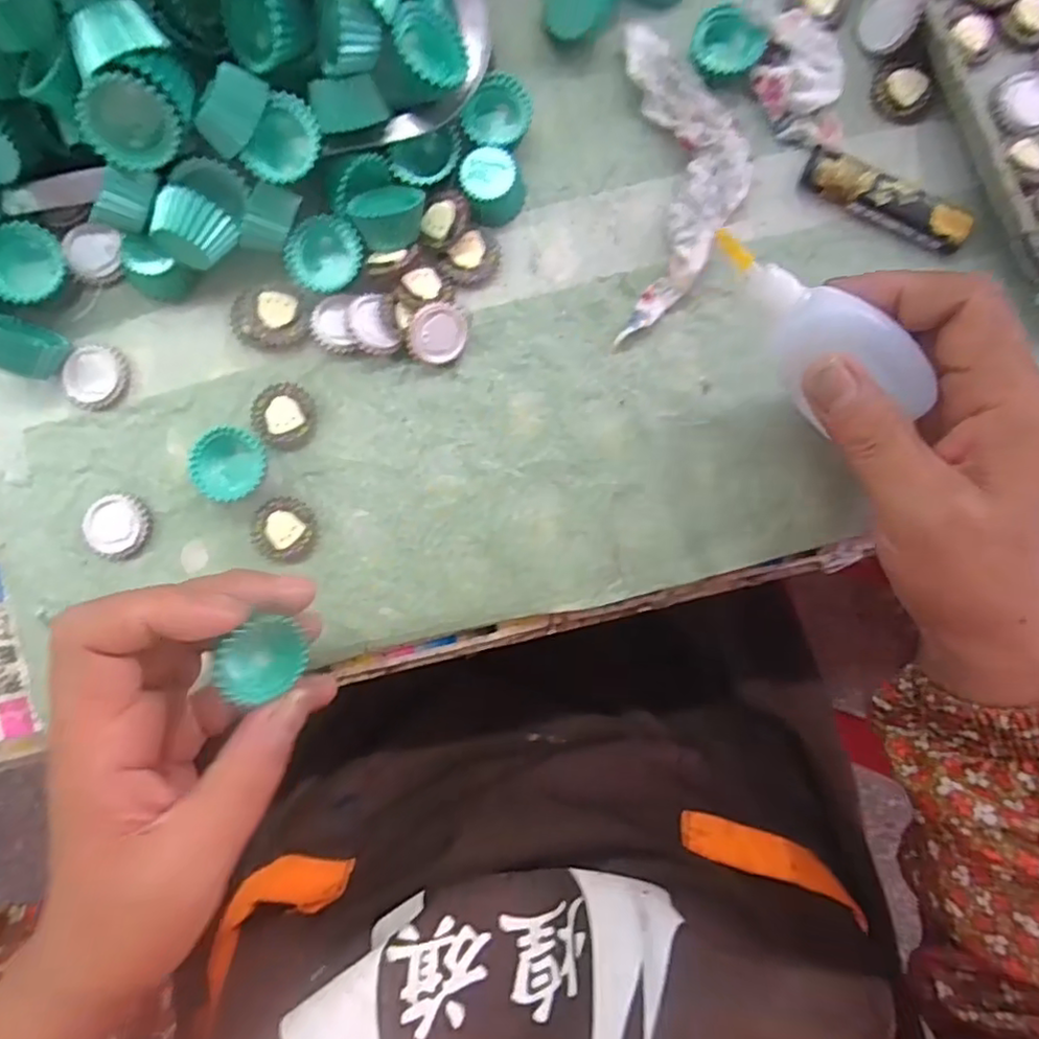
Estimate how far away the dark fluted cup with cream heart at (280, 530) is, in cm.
30.0
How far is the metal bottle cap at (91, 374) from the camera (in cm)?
30.0
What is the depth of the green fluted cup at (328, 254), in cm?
29.8
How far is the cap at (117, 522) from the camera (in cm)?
29.9
